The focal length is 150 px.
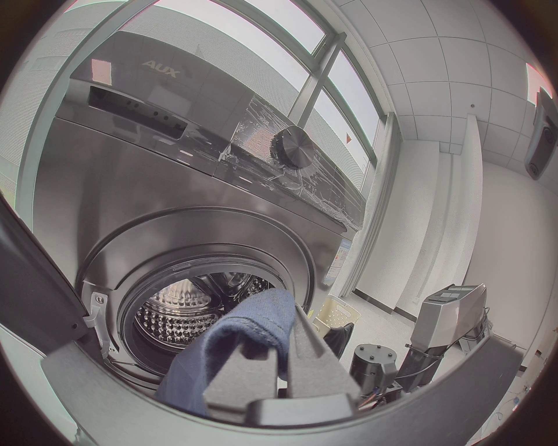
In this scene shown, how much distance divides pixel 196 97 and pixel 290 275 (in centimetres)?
30.2

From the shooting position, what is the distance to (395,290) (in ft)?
5.682

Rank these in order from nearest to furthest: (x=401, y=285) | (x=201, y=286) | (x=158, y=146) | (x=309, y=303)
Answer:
(x=158, y=146) < (x=309, y=303) < (x=201, y=286) < (x=401, y=285)

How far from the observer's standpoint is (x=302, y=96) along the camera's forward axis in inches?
38.12

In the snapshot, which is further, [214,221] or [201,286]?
[201,286]

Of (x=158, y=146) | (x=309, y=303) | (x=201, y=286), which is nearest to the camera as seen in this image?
(x=158, y=146)

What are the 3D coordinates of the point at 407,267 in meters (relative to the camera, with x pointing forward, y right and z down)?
(1.707, 1.844, 0.659)

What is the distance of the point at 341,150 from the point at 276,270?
1.602 m

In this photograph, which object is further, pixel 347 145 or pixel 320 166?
pixel 347 145

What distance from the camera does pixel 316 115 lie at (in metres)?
1.102

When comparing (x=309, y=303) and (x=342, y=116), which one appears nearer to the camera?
(x=309, y=303)

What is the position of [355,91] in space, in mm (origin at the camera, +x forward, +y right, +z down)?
(1325, 925, -1571)

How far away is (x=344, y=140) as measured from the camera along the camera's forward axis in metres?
1.422

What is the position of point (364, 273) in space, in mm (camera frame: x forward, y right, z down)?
(2118, 1352, 826)

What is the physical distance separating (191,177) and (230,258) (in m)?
0.113

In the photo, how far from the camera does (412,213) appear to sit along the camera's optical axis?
1786mm

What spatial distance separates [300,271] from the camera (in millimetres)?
289

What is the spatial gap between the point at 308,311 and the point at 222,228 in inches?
12.25

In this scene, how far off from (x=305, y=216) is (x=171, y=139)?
206mm

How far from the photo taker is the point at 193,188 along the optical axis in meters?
0.142

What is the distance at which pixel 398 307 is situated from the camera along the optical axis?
1727 mm

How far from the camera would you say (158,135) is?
4.20 inches

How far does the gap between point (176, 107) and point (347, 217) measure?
33.3 centimetres
